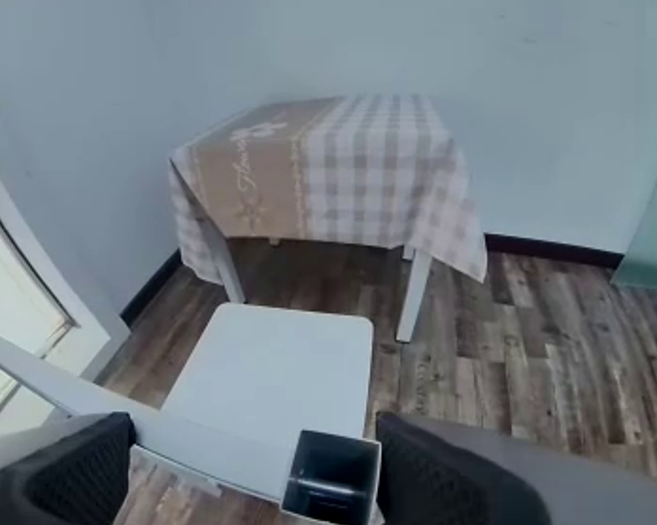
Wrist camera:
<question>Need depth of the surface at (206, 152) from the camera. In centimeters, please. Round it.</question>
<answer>73</answer>
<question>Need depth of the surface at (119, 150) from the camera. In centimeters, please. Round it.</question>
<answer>99</answer>
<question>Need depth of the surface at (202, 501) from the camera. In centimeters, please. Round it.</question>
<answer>62</answer>
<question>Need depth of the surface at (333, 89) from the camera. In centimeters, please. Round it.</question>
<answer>115</answer>
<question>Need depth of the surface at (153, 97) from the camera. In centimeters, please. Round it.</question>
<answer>113</answer>
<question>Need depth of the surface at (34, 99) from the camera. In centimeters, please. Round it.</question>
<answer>58</answer>
